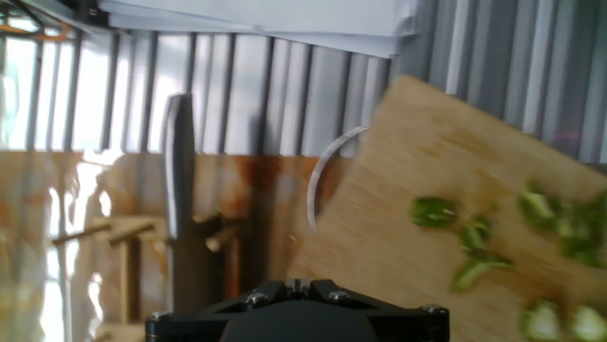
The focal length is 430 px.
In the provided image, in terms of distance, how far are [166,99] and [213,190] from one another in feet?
0.336

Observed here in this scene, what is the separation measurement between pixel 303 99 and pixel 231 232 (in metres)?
0.148

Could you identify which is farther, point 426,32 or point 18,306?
point 18,306

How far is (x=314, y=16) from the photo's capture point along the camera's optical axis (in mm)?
409

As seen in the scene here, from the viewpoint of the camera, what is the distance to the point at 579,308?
0.398 m

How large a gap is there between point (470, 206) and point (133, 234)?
1.058 feet

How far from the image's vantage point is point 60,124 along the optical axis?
43.5 cm

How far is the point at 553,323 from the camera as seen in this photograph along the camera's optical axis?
0.400 meters

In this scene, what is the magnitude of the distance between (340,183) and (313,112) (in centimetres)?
7.5

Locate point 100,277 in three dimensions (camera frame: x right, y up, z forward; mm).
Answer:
(-209, -112, 437)

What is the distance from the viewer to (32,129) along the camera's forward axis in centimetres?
43.6

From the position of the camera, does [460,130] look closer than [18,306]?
Yes

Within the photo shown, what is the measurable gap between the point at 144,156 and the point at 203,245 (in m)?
0.125

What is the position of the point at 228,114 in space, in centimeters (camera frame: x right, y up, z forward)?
(-7.8, 5.3, 42.7)

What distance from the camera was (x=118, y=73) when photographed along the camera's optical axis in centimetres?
43.1

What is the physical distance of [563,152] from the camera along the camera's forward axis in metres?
0.408

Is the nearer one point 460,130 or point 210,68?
point 460,130

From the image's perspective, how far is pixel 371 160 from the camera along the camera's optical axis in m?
0.404

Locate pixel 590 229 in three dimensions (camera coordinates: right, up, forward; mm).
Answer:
(259, -57, 392)

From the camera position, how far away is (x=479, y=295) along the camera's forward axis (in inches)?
15.84

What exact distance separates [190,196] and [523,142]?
0.298 m
